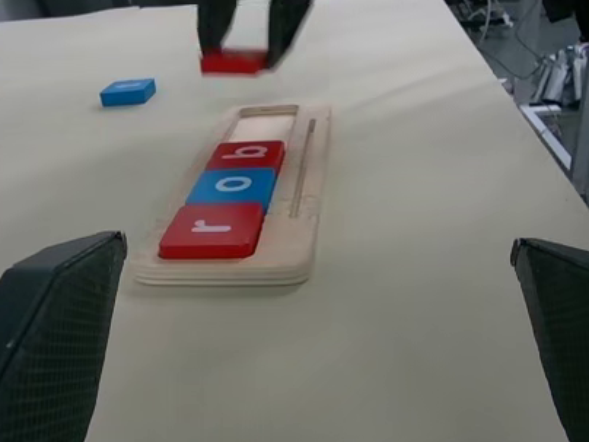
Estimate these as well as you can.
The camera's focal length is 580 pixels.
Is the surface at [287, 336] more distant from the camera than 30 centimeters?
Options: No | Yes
No
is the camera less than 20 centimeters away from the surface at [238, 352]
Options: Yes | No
Yes
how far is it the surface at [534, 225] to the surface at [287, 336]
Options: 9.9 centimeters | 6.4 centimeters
9.9 centimeters
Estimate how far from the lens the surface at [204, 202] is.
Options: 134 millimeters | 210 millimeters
210 millimeters
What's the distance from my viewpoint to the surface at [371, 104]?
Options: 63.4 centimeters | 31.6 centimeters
31.6 centimeters
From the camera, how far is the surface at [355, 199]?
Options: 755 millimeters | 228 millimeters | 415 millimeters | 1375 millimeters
228 millimeters
